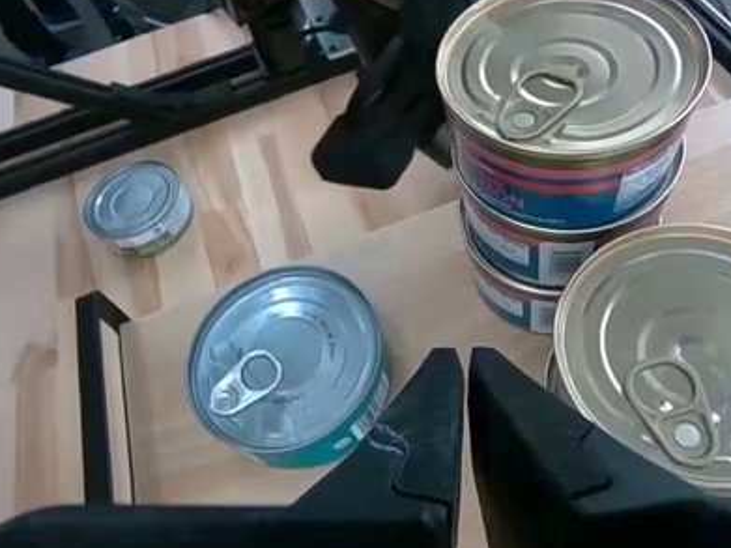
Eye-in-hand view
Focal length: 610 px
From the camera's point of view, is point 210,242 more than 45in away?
No.
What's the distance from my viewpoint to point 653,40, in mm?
Estimated at 188mm.
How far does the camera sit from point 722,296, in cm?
I'd say 18.0cm.
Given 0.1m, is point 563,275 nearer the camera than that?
No.
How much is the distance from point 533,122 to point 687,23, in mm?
Close to 61mm.
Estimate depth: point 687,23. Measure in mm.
About 187mm from the camera.
